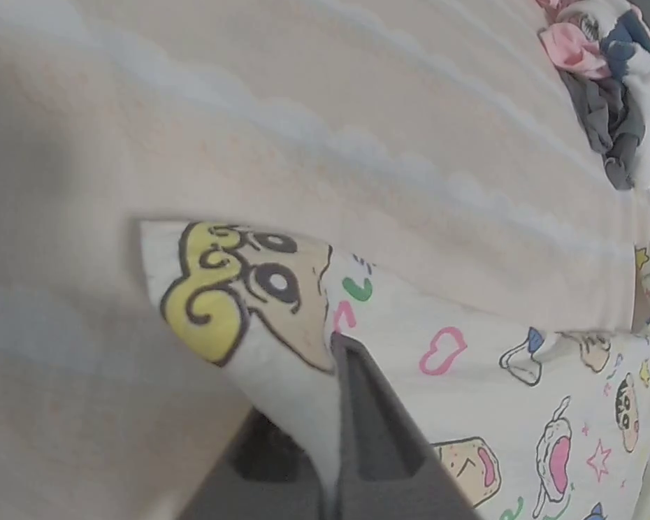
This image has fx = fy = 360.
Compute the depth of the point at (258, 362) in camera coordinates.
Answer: Roughly 7.0 cm.
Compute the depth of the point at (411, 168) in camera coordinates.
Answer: Roughly 14.2 cm.
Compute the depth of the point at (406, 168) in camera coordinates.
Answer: Roughly 14.0 cm.
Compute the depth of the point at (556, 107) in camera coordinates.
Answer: Roughly 27.2 cm.
